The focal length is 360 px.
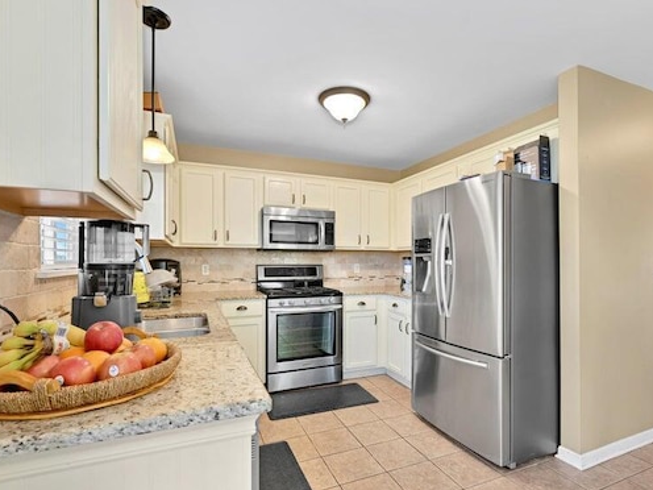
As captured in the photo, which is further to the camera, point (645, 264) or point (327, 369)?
point (327, 369)

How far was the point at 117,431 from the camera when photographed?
2.50 ft

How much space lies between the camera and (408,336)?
3.38 meters

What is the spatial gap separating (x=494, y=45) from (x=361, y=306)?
8.48 feet

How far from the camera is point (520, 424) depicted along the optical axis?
2.12 meters

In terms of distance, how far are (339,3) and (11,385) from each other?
1.82 meters

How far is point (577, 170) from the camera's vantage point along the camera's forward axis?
6.99 feet

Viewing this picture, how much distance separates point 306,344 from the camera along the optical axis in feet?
11.7

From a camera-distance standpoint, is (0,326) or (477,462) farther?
(477,462)

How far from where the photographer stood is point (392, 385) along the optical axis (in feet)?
11.6

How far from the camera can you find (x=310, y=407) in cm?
305

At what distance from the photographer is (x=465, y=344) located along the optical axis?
2.33 m

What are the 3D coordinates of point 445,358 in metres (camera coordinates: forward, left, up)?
(2.49, -0.84, -0.80)

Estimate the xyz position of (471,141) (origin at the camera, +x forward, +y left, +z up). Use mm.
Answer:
(3548, -1453, 1024)

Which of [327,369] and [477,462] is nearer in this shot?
[477,462]

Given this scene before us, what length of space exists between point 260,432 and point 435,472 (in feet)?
3.99

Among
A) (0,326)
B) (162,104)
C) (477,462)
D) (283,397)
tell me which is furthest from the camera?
(283,397)

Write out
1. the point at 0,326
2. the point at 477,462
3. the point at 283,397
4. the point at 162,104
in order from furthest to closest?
1. the point at 283,397
2. the point at 162,104
3. the point at 477,462
4. the point at 0,326

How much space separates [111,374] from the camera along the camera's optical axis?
0.88m

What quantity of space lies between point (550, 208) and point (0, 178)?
256 centimetres

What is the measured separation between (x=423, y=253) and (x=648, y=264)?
5.01 feet

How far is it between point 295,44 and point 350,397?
2789mm

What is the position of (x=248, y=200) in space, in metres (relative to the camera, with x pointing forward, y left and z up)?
(3.70, 0.77, 0.44)
